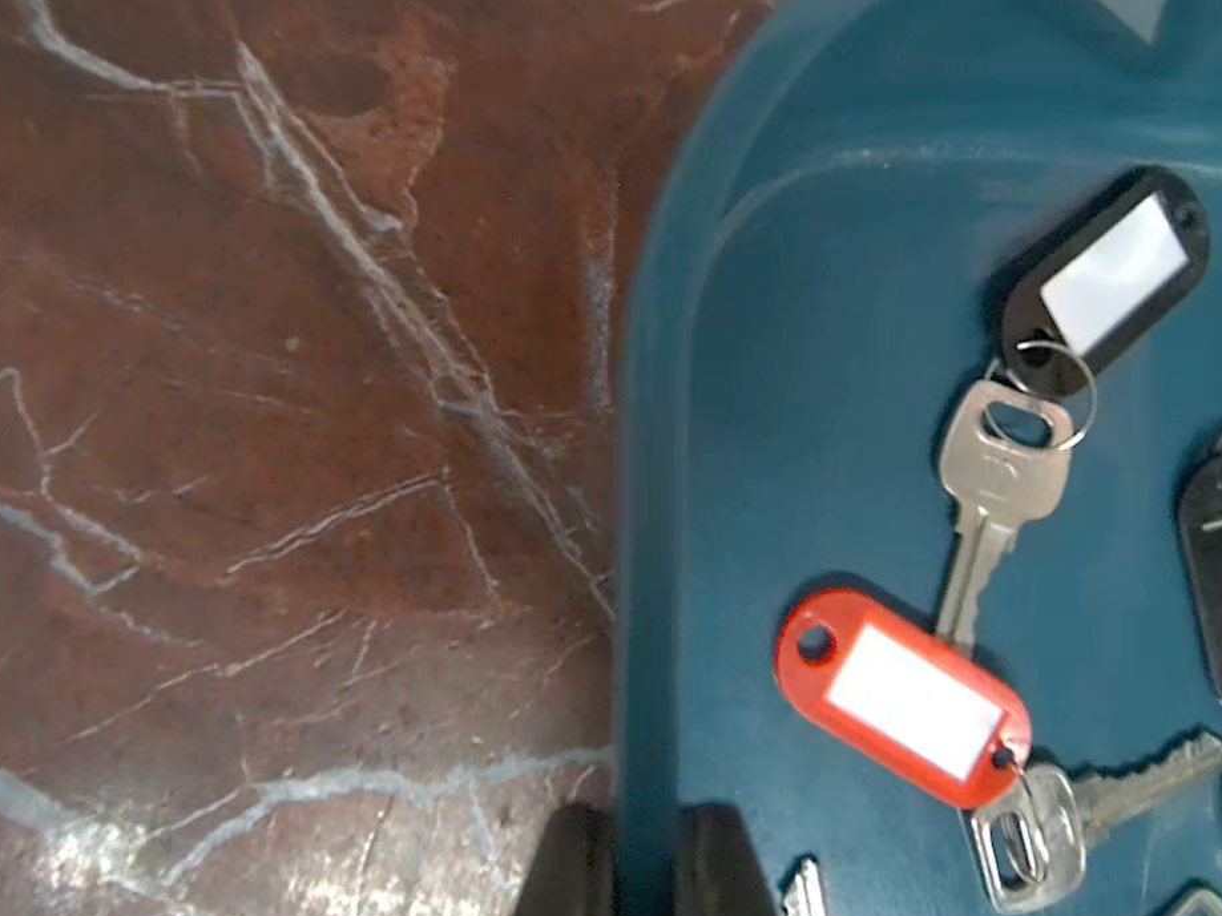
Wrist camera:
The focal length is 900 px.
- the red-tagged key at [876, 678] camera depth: 15.2 cm
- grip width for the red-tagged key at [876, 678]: 2.2 cm
